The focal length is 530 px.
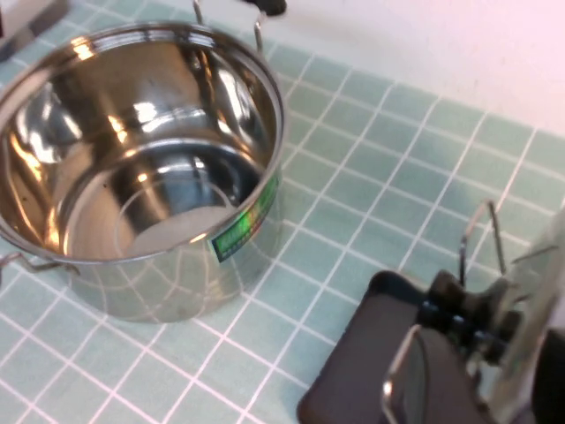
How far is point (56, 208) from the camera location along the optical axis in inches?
18.85

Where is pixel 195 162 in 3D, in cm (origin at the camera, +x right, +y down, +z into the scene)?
(-8.4, -6.1, 52.7)

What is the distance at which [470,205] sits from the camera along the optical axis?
0.503m

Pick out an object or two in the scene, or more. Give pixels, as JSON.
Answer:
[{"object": "lid", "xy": [536, 291]}]

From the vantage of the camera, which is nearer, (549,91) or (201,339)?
(201,339)

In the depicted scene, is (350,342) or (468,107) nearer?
(350,342)

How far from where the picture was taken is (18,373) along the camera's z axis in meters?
0.437

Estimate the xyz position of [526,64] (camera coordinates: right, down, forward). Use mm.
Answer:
(230, -149, 506)

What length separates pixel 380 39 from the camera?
1.843 feet

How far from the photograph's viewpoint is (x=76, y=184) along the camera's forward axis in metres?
0.498

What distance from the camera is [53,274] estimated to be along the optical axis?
0.484m

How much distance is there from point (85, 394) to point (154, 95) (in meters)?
0.269

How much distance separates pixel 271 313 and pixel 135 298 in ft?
0.383

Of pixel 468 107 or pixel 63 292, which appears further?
pixel 468 107

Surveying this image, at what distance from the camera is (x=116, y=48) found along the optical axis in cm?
46.4

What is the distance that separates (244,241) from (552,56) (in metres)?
0.327

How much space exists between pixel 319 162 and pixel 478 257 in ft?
0.574

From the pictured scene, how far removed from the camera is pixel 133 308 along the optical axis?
41.7cm
